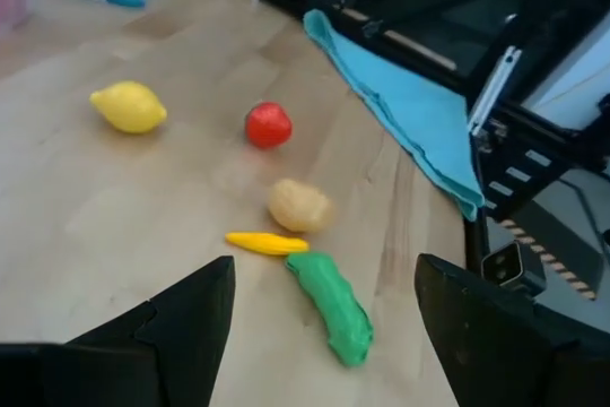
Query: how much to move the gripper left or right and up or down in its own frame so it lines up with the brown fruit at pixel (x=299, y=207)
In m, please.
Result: 0.003 m to the right, then 0.047 m down
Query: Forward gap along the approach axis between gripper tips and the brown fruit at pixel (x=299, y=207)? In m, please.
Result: 0.187 m
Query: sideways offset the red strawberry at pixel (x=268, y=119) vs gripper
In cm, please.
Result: 2.5 cm to the left
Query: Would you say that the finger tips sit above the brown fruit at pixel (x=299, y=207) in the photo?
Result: No
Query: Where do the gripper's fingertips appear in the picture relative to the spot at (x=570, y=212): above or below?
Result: Below
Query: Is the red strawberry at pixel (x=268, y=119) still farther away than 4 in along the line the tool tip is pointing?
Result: Yes
